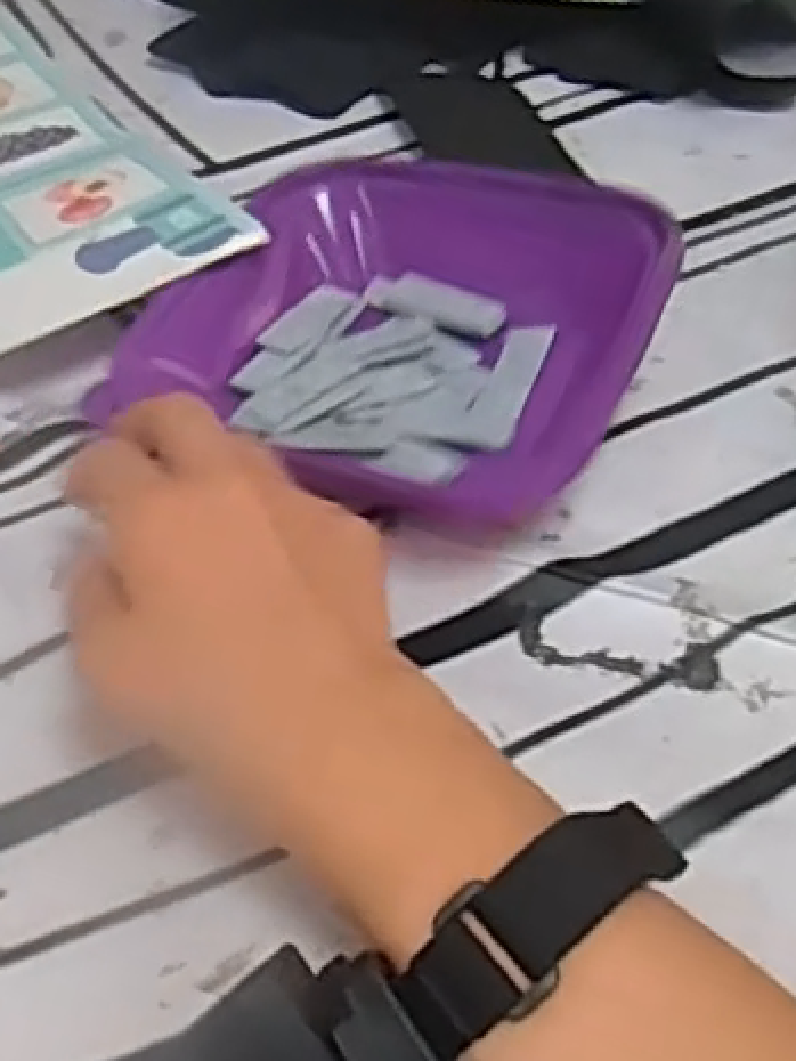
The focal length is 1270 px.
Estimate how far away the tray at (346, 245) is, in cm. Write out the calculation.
Opposite edges: (116, 344), (651, 344)
Actual size ≈ 20.7 cm
Apparent size = 651 - 116 = 535 px
Depth = focal length * actual size / apparent size = 1270 * 20.7 / 535 = 49.1 cm
